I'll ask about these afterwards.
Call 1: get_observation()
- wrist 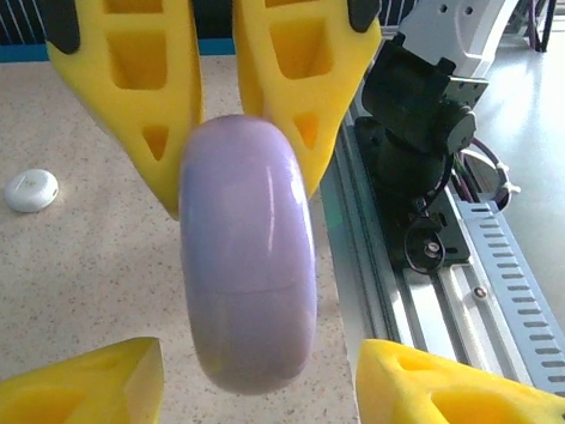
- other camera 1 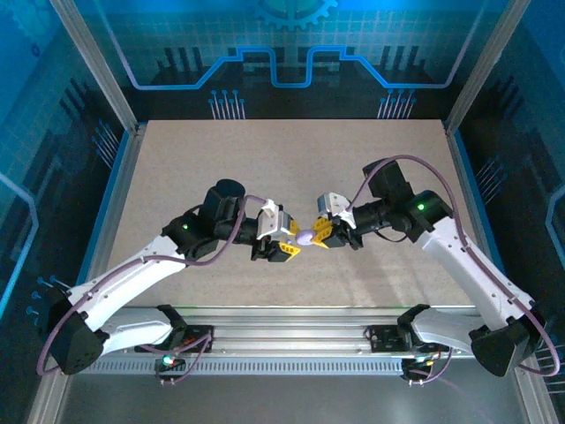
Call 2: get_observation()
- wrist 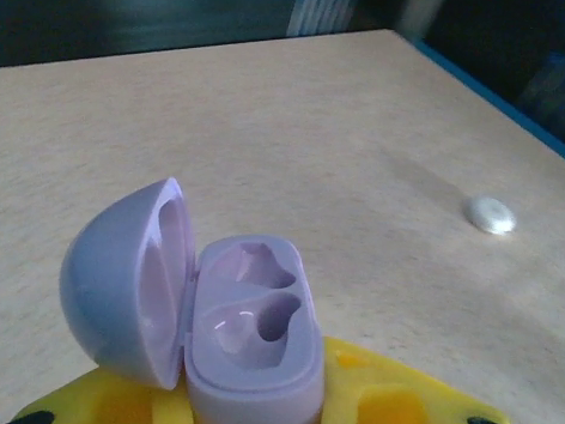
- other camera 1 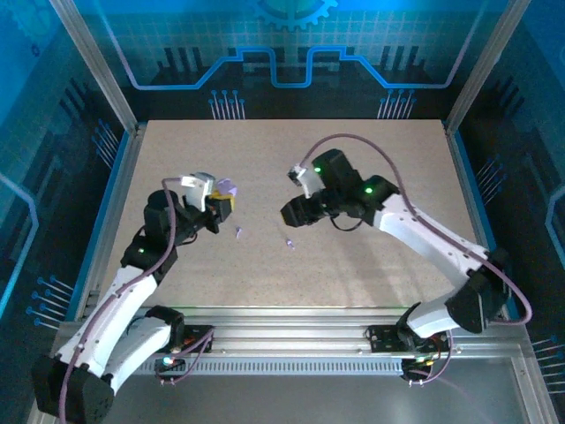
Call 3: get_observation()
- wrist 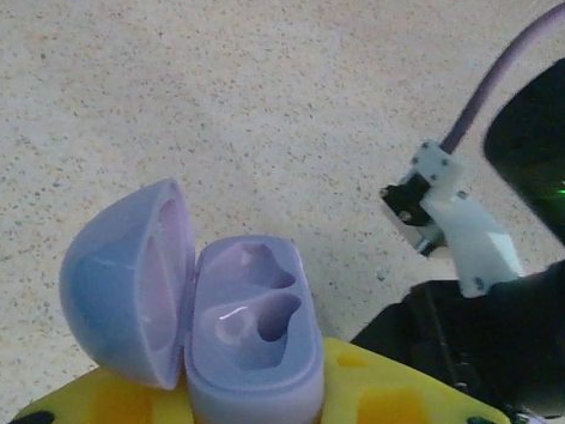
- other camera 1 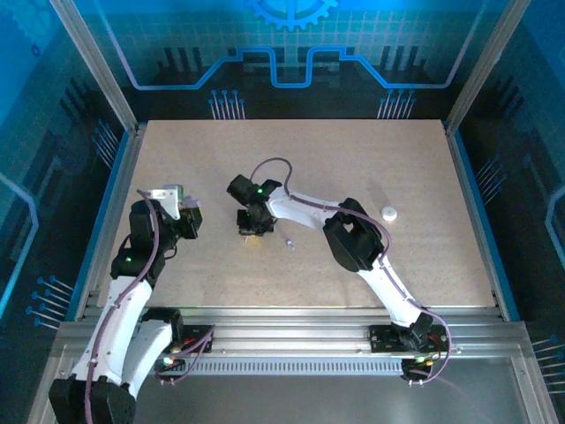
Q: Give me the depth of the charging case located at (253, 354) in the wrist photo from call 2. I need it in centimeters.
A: 7.1 cm
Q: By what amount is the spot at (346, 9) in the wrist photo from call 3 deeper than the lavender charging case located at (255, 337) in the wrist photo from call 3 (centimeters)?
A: 40.8 cm
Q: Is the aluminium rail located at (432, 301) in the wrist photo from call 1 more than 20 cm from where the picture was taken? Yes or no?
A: yes
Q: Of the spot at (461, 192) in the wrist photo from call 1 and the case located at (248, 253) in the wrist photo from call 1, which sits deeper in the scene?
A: the spot at (461, 192) in the wrist photo from call 1
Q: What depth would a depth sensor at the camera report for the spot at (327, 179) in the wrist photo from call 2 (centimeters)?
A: 53.0 cm
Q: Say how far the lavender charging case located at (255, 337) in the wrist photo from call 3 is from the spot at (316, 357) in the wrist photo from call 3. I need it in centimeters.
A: 1.2 cm
